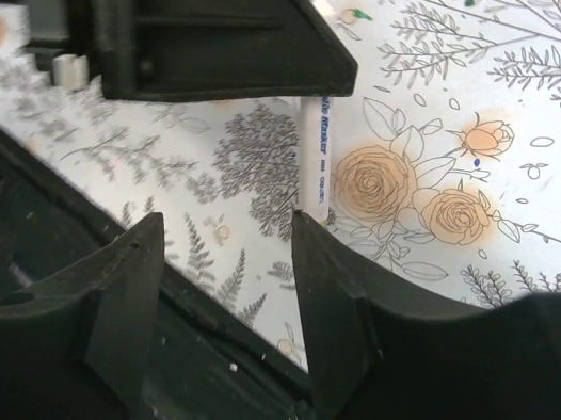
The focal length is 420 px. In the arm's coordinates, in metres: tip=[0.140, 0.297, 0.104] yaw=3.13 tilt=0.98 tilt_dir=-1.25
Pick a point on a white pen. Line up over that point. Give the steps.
White pen: pixel (315, 108)
Spot straight below the gripper: (302, 207)
Offset right in the picture ≈ 0.027 m
Offset up in the picture ≈ 0.041 m
Picture right, in the arm's axes = (cos(yaw), sin(yaw)) = (cos(3.13), sin(3.13)) = (-1.000, 0.012)
Picture up, in the arm's axes = (-sin(yaw), cos(yaw)) = (-0.012, -1.000)
Move = offset right * picture right + offset up * picture up = 0.027 * (-1.000, 0.012) + 0.041 * (-0.012, -1.000) = (-0.027, -0.041) m
Goal = tip + move = (0.140, 0.297) + (-0.027, -0.041) = (0.113, 0.256) m
Distance to move = sqrt((-0.027)^2 + (-0.041)^2) = 0.049 m
Lined up before moving (within 0.02 m)? 0.049 >= 0.02, so no
